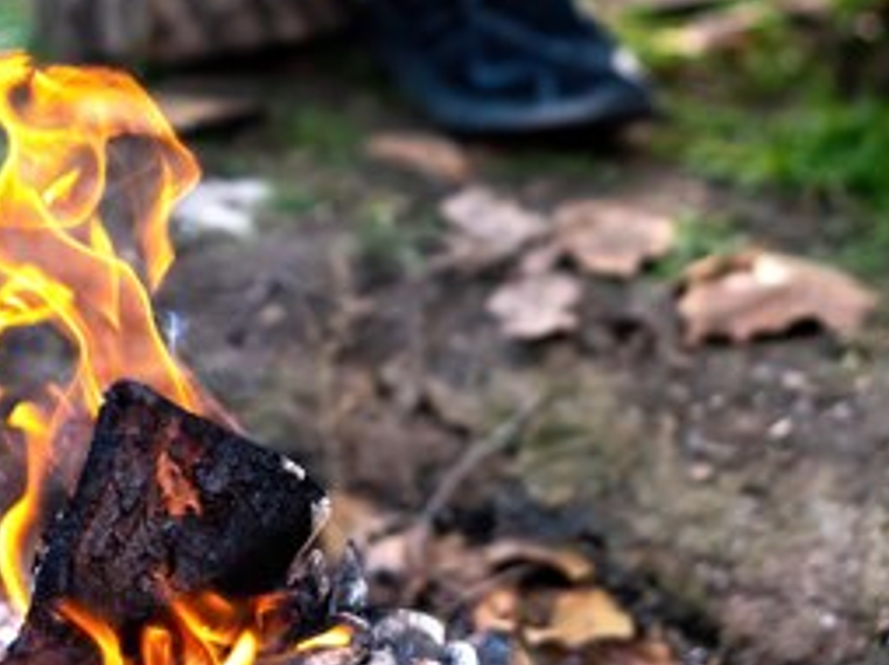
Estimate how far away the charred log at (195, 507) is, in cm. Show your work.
Endpoints: (163, 395), (62, 635)
True size ≈ 18.9 cm
Apparent size = √((163 - 62)² + (635 - 395)²) = 260 px
Focal length ≈ 2870 px
Distance = focal length · true size / apparent size = 2870 · 18.9 / 260 = 208.6 cm
